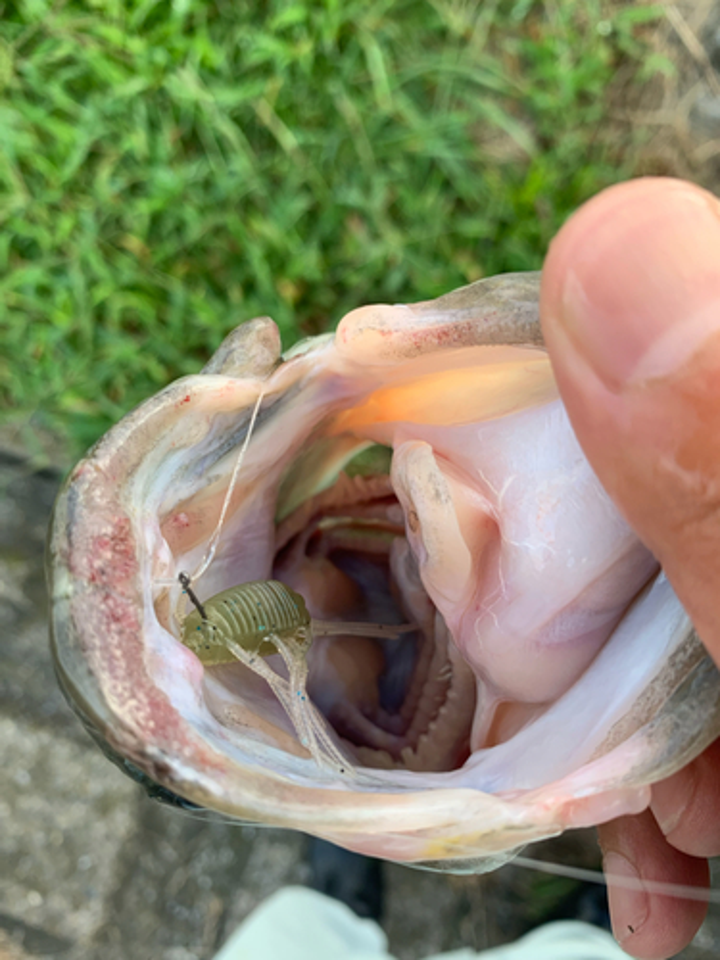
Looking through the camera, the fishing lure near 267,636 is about 0.181 m away.
